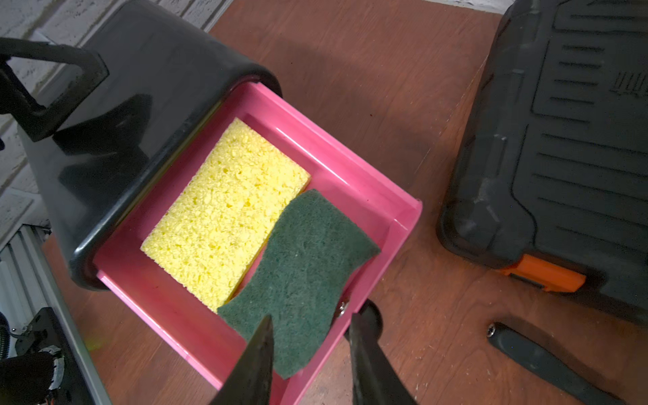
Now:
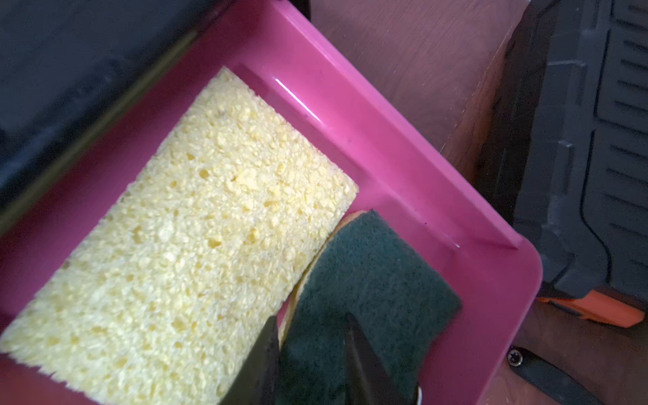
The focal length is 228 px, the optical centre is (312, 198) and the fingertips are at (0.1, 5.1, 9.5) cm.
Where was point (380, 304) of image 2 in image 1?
[317, 244]
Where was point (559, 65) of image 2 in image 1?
[502, 75]
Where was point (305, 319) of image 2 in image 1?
[270, 248]
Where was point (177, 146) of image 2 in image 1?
[213, 158]
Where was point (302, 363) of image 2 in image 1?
[268, 274]
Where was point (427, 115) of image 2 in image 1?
[414, 127]
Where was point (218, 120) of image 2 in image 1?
[232, 143]
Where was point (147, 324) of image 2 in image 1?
[197, 244]
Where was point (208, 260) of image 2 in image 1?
[226, 214]
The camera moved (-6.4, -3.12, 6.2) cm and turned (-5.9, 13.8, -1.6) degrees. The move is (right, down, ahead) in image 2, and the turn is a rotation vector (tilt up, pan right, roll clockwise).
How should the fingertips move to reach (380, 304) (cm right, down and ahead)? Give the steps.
In image 1: (317, 244)
Lens distortion: small
Corrected for the turn = (317, 244) rotated by (5.9, -13.8, 1.6) degrees = (261, 220)
Parallax in x = 261 - 380 = -119 px
Pixels from centre = 261 - 312 = -51 px
Depth = (focal length · move right - pixels from centre · move ahead) / parallax = (228 · (-6.4) - (-51) · 6.2) / (-119) = (-1459.2 - (-316.2)) / (-119) = -1143 / (-119) = 9.6 cm
Right of the camera ≈ 2.9 cm
Down from the camera ≈ 4.2 cm
From the fingertips = (right, down, depth) - fingertips = (2.9, 4.2, 9.6) - (0.1, 5.1, 9.5) = (2.8, -0.9, 0.1) cm
Between the fingers? maybe
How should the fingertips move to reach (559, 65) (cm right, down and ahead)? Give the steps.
In image 1: (502, 75)
Lens distortion: small
Corrected for the turn = (502, 75) rotated by (5.9, -13.8, 1.6) degrees = (434, 69)
Parallax in x = 434 - 559 = -125 px
Pixels from centre = 434 - 312 = 122 px
Depth = (focal length · move right - pixels from centre · move ahead) / parallax = (228 · (-6.4) - 122 · 6.2) / (-125) = (-1459.2 - 756.4) / (-125) = -2215.6 / (-125) = 17.7 cm
Right of the camera ≈ 19.3 cm
Down from the camera ≈ -9.6 cm
From the fingertips = (right, down, depth) - fingertips = (19.3, -9.6, 17.7) - (0.1, 5.1, 9.5) = (19.2, -14.7, 8.2) cm
Between the fingers? no
